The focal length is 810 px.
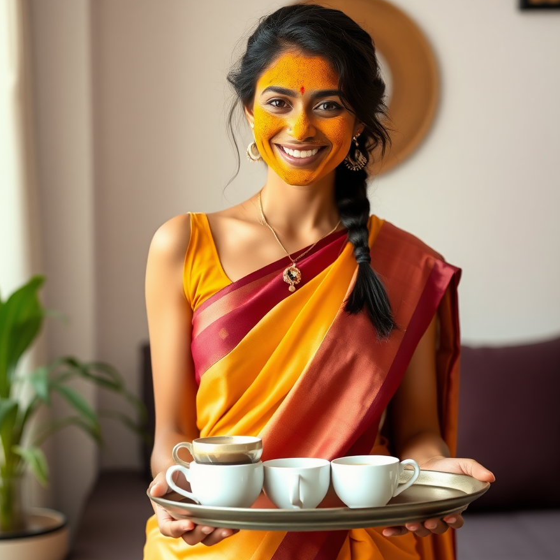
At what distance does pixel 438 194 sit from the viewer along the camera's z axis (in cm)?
303

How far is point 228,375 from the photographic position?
1233 mm

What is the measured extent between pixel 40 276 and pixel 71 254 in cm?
59

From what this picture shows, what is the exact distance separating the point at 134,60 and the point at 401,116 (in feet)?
3.28

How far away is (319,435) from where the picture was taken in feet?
3.97

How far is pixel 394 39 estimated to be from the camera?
2963 millimetres

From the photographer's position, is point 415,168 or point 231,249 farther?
point 415,168

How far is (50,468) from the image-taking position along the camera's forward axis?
2923mm

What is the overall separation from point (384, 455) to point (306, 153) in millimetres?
492

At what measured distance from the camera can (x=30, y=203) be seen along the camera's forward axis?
2.68m

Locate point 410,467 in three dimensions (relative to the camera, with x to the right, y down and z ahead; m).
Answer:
(0.19, 0.27, 1.18)

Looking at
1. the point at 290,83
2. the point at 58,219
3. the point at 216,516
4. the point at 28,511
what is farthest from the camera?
the point at 58,219

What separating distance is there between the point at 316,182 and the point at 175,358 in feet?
1.19

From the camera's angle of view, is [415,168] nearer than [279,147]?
No

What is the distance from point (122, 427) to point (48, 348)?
41 cm

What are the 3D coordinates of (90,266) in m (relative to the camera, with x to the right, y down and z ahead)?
(-0.67, -0.05, 2.91)

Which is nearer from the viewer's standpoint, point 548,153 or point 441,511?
point 441,511

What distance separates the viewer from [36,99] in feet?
9.38

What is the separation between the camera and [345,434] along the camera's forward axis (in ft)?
3.96

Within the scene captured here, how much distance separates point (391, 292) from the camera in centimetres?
133

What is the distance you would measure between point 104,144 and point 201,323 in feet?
6.17

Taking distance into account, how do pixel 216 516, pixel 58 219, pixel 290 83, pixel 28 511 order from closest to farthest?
pixel 216 516 → pixel 290 83 → pixel 28 511 → pixel 58 219

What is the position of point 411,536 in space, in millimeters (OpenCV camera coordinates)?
(203, 395, 1247)
